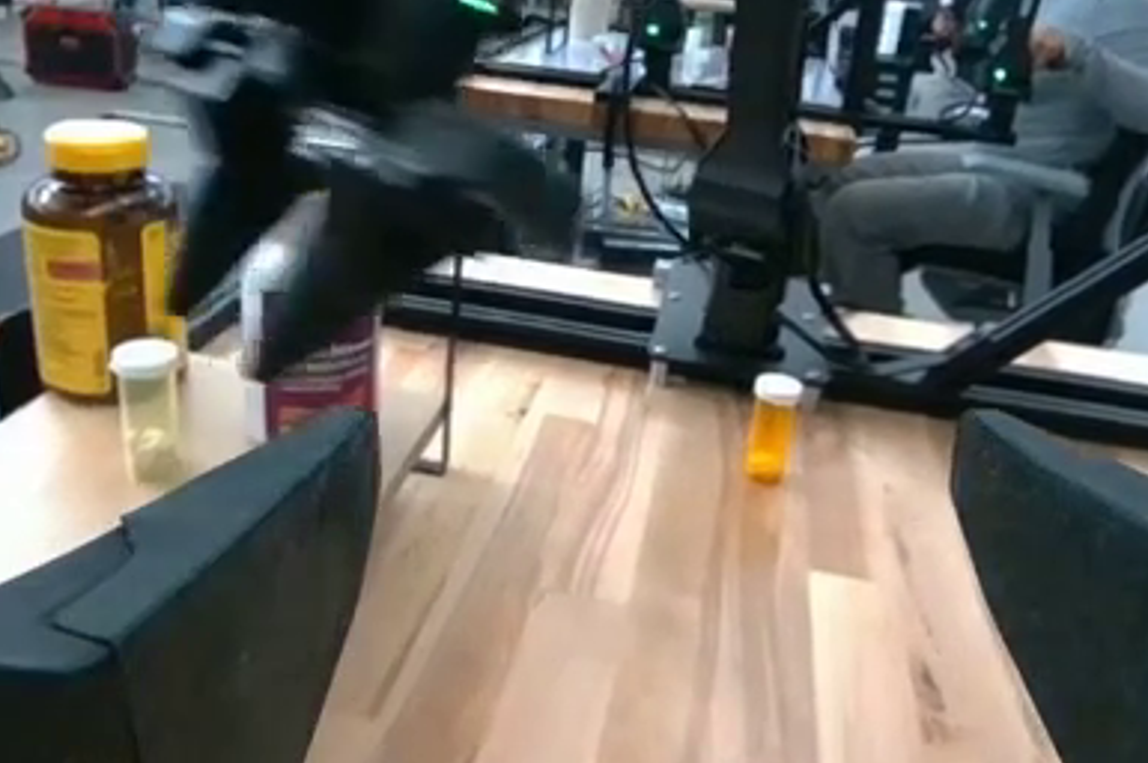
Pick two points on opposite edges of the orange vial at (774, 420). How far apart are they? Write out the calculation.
Physical size ≈ 6.6 cm
Edge pixels: (765, 482), (781, 373)
Apparent size = √((781 - 765)² + (482 - 373)²) = 110 px
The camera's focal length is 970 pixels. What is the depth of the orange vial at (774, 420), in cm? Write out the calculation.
Depth = focal length × physical size / apparent size = 970 × 6.6 / 110 = 58.2 cm
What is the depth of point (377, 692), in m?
0.391
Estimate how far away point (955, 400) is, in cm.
66.3
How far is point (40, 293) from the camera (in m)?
0.470
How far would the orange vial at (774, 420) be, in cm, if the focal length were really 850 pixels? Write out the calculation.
Depth = focal length × physical size / apparent size = 850 × 6.6 / 110 = 51.0 cm
